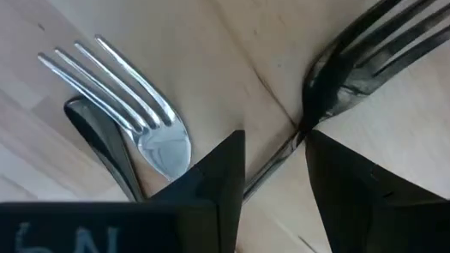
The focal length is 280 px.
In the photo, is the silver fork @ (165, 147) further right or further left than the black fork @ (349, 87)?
left
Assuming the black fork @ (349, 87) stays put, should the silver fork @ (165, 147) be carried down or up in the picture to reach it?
up
